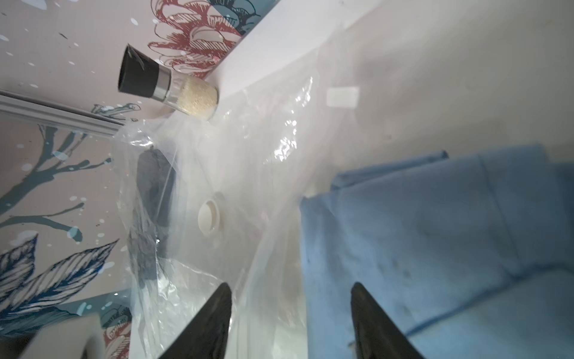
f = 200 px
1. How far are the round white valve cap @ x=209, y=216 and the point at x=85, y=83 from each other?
about 48.1 centimetres
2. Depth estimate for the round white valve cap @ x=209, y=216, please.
about 32.5 centimetres
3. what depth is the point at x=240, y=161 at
about 28.6 centimetres
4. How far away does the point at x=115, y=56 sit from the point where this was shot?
about 42.7 centimetres
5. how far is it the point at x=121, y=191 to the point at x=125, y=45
about 32.6 centimetres
